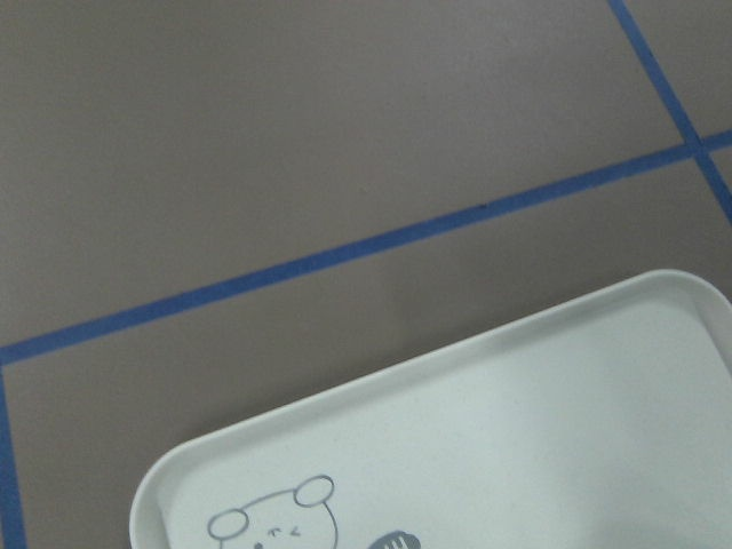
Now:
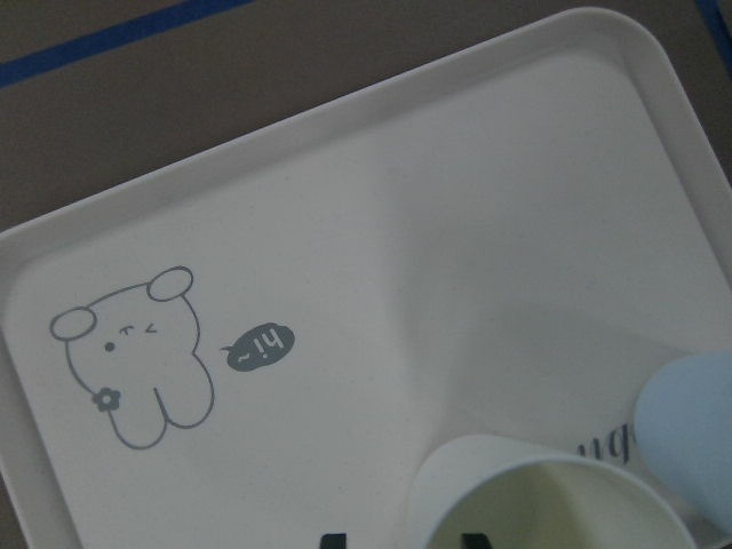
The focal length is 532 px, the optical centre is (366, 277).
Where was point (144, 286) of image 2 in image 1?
[291, 492]
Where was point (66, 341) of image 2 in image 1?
[221, 540]
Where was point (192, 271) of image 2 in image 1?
[333, 480]
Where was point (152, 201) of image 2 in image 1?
[303, 416]
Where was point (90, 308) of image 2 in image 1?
[244, 510]
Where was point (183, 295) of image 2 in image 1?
[325, 502]
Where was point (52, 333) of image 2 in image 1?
[209, 532]
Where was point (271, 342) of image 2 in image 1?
out of view
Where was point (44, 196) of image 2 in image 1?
[210, 404]
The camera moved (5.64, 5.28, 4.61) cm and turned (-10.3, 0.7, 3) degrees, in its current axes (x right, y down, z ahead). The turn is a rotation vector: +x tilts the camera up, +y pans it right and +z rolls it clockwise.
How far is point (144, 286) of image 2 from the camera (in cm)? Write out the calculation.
Match in image 1: (291, 492)
Lens distortion: small
With the camera's turn undone = (291, 492) rotated by (10.3, -0.7, -3) degrees = (297, 391)
Shift in x = 297 - 144 = 153 px
Pixels from centre = 297 - 366 = -69 px
Depth = (focal length × move right - pixels from centre × move ahead) / shift = (532 × 5.64 - (-69) × 4.61) / 153 = (3000.48 - (-318.09)) / 153 = 3318.57 / 153 = 21.7 cm
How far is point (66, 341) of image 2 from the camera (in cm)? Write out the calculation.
Match in image 1: (221, 540)
Lens distortion: small
With the camera's turn undone = (221, 540) rotated by (10.3, -0.7, -3) degrees = (235, 437)
Shift in x = 235 - 66 = 169 px
Pixels from centre = 235 - 366 = -131 px
Depth = (focal length × move right - pixels from centre × move ahead) / shift = (532 × 5.64 - (-131) × 4.61) / 169 = (3000.48 - (-603.91)) / 169 = 3604.39 / 169 = 21.3 cm
